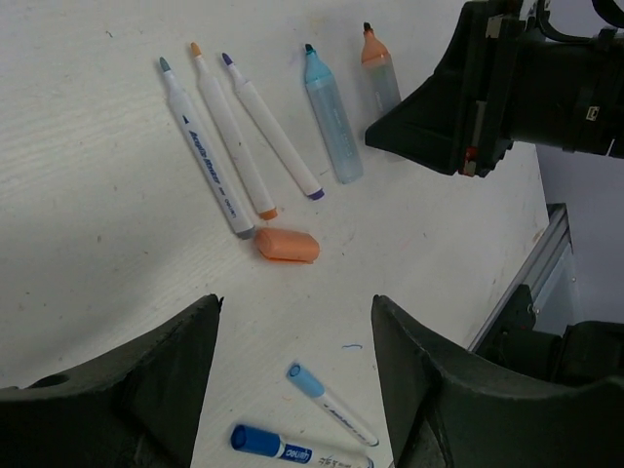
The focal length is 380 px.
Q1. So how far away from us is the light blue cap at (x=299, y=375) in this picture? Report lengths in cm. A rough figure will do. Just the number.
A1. 27

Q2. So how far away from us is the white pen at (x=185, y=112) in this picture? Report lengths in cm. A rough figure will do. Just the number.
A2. 21

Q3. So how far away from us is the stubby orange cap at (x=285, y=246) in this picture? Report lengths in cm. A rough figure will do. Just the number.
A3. 24

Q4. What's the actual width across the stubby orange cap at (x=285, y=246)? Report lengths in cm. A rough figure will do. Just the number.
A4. 2

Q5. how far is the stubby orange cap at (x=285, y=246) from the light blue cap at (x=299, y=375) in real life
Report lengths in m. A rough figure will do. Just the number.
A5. 0.10

